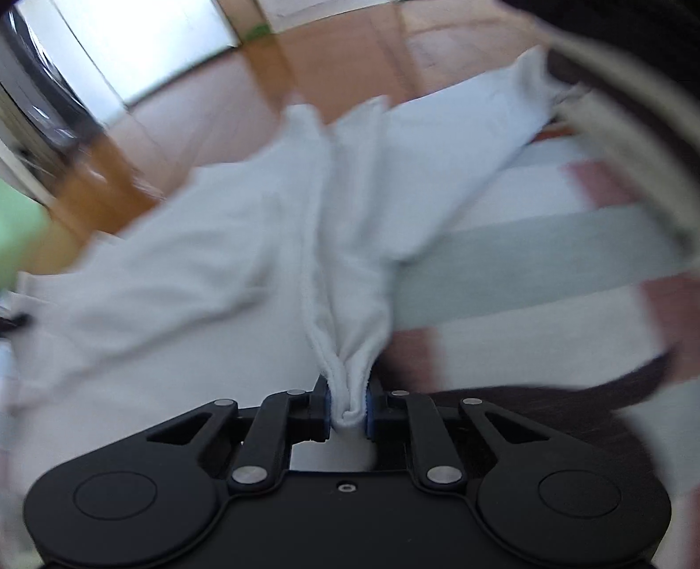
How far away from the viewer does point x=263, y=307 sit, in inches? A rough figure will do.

about 8 inches

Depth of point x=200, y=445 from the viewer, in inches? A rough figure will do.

about 2 inches

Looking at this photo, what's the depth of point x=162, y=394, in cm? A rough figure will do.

about 19 centimeters

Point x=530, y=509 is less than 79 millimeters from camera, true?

yes

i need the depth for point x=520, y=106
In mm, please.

about 265 millimeters

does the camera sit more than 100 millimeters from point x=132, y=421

yes

